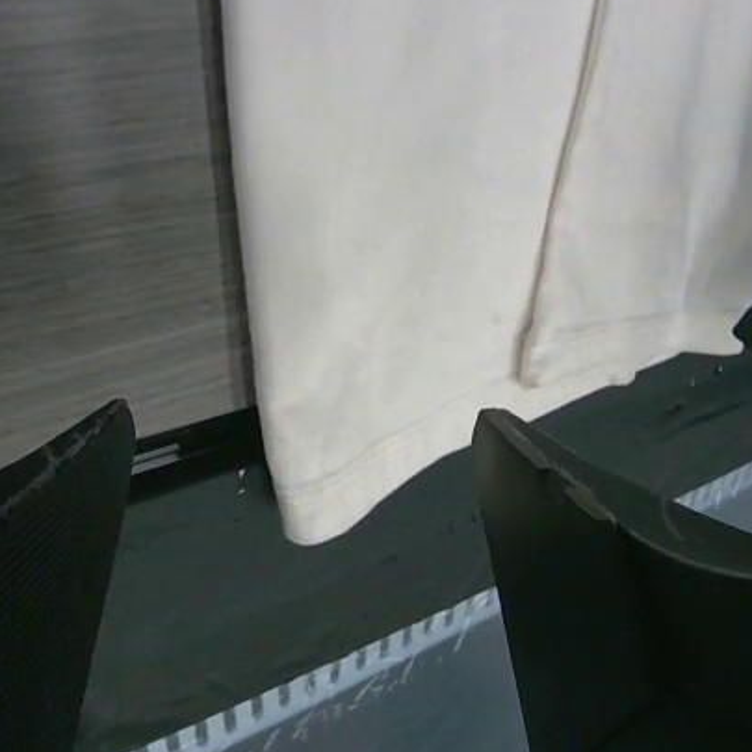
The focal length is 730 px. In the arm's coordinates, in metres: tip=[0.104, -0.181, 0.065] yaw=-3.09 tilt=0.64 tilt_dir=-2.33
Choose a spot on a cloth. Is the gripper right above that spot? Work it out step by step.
Cloth: pixel (416, 25)
Going straight down, the gripper lands at: (211, 321)
Gap right in the picture ≈ 0.058 m
Gap up in the picture ≈ 0.071 m
Picture right, in the arm's axes = (cos(yaw), sin(yaw)) = (cos(-3.09), sin(-3.09)) = (-0.999, -0.052)
Picture up, in the arm's axes = (-sin(yaw), cos(yaw)) = (0.052, -0.999)
Move = gap right × picture right + gap up × picture up = 0.058 × (-0.999, -0.052) + 0.071 × (0.052, -0.999) = (-0.054, -0.074) m
Goal = tip + move = (0.104, -0.181) + (-0.054, -0.074) = (0.050, -0.255) m
Length of the move = √((-0.054)² + (-0.074)²) = 0.092 m
Lined up (within 0.02 m)? 0.092 ≥ 0.02, so no
